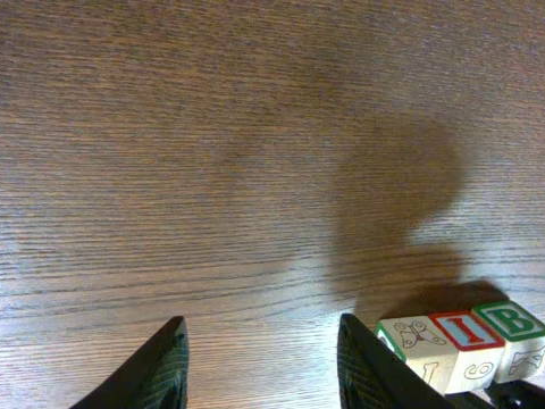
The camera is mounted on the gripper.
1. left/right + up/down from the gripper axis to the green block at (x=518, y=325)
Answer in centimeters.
right: 14.2 centimetres, then down: 7.8 centimetres
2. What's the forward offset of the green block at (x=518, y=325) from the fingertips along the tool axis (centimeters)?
approximately 8.4 centimetres
